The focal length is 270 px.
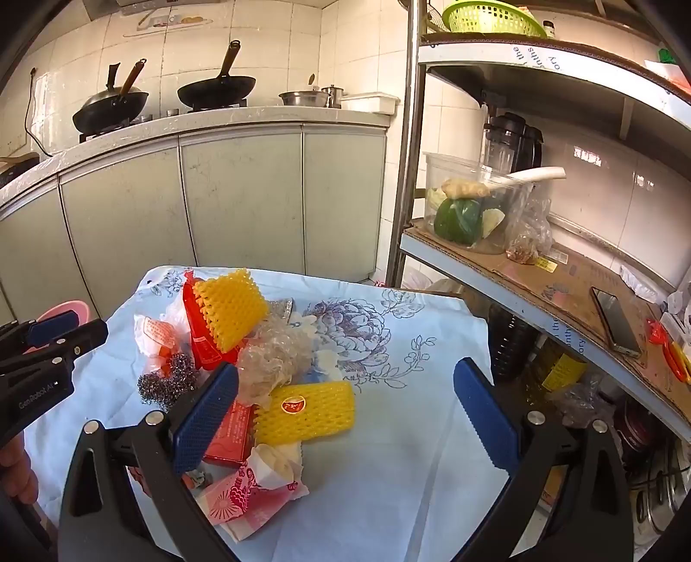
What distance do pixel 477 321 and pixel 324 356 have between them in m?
0.197

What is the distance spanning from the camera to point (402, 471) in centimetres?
17.2

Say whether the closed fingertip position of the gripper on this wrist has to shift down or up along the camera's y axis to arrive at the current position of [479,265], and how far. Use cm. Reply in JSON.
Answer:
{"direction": "up", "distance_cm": 7.0}

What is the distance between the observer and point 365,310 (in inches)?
12.97

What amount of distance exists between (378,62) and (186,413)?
126.9 centimetres

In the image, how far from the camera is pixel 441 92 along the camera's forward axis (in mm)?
699

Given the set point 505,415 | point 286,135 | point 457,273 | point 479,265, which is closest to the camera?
point 505,415

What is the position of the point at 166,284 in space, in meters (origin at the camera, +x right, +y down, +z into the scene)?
(-0.292, 0.000, 0.363)

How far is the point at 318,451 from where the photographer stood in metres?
0.188

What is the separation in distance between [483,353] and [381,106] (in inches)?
36.33

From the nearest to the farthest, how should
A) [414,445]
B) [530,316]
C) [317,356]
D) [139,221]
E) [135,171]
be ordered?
[414,445] → [317,356] → [530,316] → [135,171] → [139,221]

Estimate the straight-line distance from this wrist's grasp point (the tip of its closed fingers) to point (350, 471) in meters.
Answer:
0.121

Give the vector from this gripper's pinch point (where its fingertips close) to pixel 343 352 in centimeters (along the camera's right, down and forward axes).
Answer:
(-0.3, 3.9, 16.0)

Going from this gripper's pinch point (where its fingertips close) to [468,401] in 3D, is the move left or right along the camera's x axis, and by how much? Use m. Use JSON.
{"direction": "right", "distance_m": 0.047}

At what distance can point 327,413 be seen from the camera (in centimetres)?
17.7

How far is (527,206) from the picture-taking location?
0.417 meters

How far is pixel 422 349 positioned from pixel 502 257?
0.921 feet

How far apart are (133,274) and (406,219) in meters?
0.784

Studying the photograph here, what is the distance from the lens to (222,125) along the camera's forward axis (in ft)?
1.961

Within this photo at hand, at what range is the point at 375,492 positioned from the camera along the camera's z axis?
15.8 cm

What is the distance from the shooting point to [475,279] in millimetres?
421

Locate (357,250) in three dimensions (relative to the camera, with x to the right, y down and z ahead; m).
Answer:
(0.053, -0.152, 1.169)

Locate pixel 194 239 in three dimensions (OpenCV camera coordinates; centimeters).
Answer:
(-46.2, -14.0, 71.4)

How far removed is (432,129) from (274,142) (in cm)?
54.6

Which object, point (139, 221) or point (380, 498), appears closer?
point (380, 498)

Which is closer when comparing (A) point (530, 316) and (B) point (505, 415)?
(B) point (505, 415)

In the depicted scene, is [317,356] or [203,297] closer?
[203,297]
